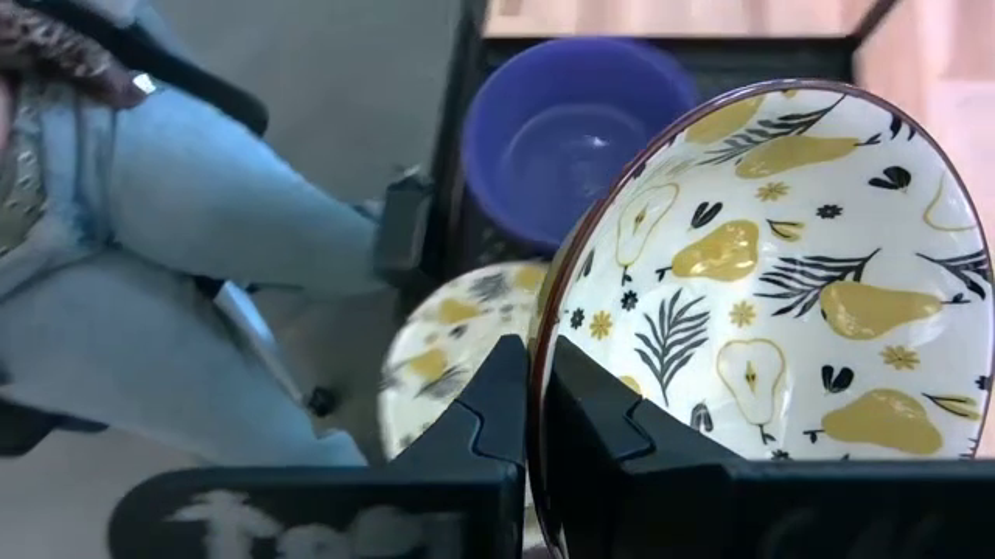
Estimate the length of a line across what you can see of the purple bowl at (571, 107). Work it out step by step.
Physical size ≈ 12.0 cm
Opposite edges: (480, 206), (639, 42)
Size in pixels = √((639 - 480)² + (206 - 42)²) = 228 px
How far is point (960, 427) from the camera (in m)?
0.126
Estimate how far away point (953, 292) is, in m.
0.125
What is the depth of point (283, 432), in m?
0.768
